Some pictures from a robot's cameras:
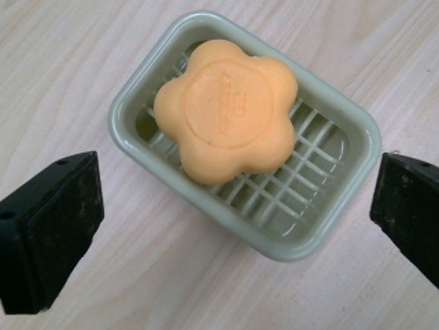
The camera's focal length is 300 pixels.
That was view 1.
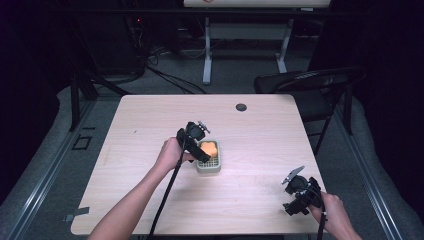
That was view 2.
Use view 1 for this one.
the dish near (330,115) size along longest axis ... 122 millimetres
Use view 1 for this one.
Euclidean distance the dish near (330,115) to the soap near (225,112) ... 62 millimetres
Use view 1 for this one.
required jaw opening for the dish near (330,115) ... 85 millimetres
